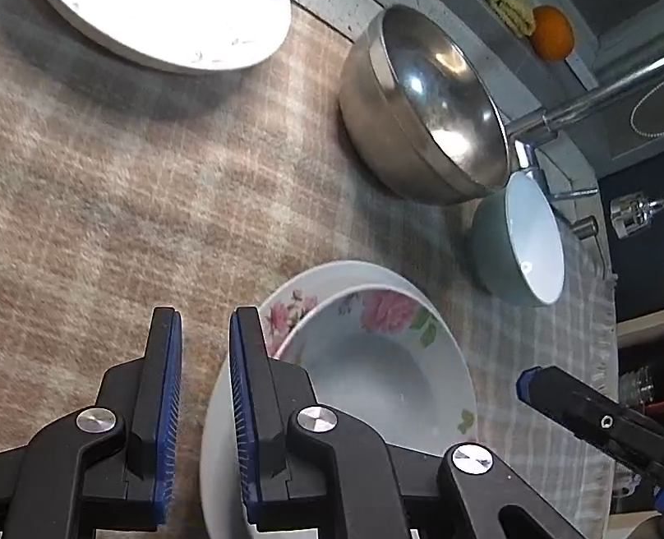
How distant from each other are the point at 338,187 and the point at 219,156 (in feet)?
0.291

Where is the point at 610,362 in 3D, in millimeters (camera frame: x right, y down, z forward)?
(415, 148, 655)

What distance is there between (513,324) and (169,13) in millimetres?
391

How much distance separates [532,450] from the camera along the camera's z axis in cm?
45.9

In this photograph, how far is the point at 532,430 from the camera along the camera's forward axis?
46.2cm

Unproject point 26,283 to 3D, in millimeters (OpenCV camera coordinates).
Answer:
(-123, 9, 180)

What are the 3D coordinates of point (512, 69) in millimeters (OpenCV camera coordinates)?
(247, -243, 594)

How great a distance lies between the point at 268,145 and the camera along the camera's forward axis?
0.286 metres

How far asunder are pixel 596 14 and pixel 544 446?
65.6cm

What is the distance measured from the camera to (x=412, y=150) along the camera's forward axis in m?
0.287

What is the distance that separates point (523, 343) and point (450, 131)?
22.3cm

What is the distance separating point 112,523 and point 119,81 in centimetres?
22.1

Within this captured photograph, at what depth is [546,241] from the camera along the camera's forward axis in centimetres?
42.0

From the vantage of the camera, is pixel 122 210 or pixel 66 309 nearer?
pixel 66 309

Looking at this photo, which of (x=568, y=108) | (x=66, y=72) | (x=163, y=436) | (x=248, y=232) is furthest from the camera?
(x=568, y=108)

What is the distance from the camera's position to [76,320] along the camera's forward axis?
0.635 feet

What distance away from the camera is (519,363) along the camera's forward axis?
17.98 inches

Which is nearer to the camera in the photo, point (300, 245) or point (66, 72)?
point (66, 72)

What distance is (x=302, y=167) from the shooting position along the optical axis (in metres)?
0.301

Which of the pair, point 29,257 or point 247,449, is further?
point 29,257

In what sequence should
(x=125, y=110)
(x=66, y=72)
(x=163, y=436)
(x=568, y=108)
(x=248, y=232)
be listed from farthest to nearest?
(x=568, y=108) → (x=248, y=232) → (x=125, y=110) → (x=66, y=72) → (x=163, y=436)

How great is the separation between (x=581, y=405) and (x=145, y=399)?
0.577 ft

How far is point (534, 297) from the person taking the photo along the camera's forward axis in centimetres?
36.6
